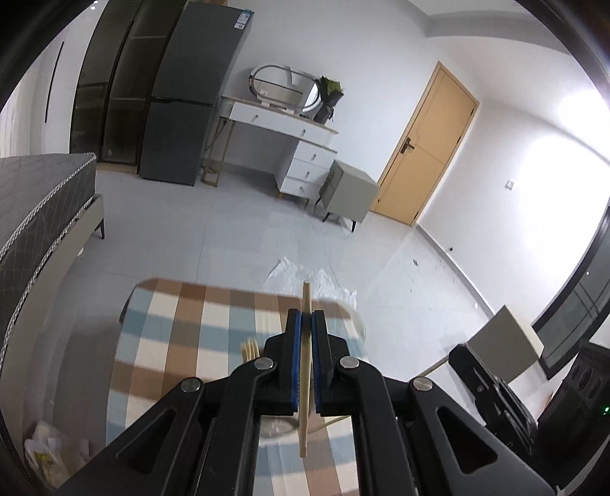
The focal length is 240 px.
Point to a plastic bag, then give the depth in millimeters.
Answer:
(309,275), 1315 millimeters

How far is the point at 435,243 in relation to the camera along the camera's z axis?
9.230 ft

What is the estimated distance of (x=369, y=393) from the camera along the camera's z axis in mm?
61

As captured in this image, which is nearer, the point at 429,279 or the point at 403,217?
the point at 429,279

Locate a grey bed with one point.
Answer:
(34, 214)

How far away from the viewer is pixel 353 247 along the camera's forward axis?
1.858m

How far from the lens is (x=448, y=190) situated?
2660 millimetres

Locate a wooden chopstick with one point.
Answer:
(305,366)

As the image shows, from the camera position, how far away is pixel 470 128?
2231mm

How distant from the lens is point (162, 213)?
1.247m

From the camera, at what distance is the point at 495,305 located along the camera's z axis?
1935mm

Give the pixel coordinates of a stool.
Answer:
(503, 343)

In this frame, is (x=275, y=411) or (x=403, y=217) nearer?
(x=275, y=411)

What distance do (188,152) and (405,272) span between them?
1989 mm

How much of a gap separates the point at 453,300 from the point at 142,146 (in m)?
2.923

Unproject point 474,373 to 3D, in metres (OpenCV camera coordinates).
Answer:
(0.118, 0.079, 0.118)

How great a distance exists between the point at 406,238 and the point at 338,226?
3.589 feet

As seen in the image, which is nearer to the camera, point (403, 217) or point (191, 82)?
point (191, 82)

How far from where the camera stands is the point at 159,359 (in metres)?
0.359

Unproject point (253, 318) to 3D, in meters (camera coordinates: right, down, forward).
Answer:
(-0.121, 0.137, 0.538)

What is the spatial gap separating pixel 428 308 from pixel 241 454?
1.840 m
